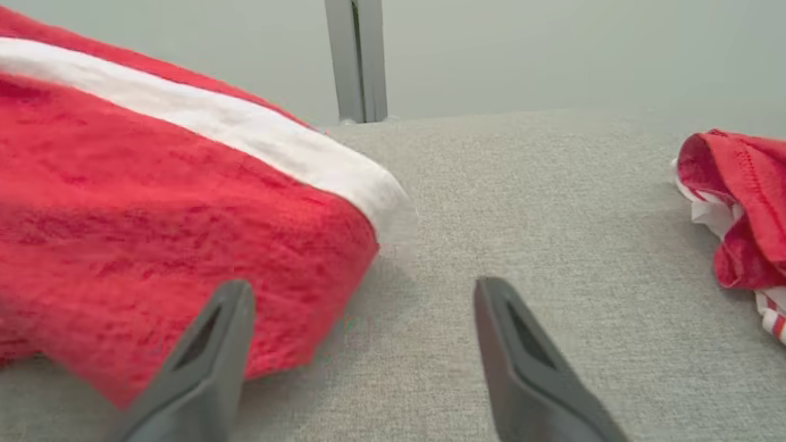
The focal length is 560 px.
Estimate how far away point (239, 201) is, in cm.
20.6
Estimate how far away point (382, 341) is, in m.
0.256
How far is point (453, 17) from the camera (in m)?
0.745
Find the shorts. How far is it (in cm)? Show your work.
Position in the image: (103, 185)
Endpoints: (45, 355), (148, 57)
Apparent span = √((148 − 45)² + (355 − 57)²) = 315 px
Real span ≈ 12.1 cm
Distance = focal length × real span ÷ apparent span = 560 × 12.1 ÷ 315 = 21.5 cm
